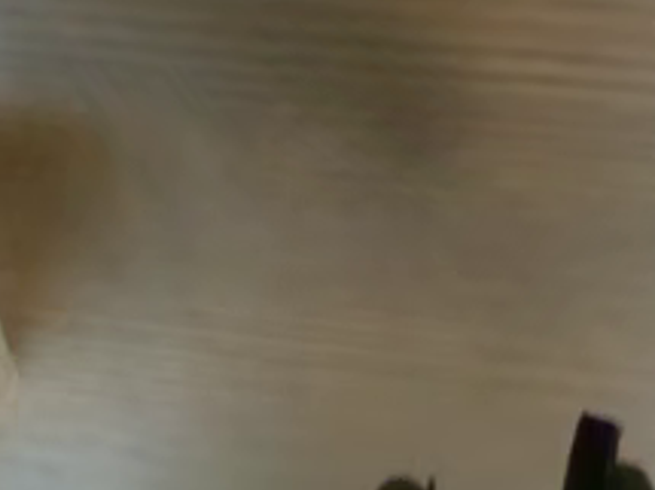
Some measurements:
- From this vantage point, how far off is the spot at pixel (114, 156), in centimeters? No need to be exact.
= 13
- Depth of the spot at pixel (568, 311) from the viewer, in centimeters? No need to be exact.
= 12
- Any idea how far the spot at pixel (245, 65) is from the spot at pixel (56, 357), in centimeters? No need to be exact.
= 6
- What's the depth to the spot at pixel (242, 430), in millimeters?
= 154
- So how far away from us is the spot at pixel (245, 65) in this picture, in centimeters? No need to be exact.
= 11
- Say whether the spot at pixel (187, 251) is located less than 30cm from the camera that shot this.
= yes
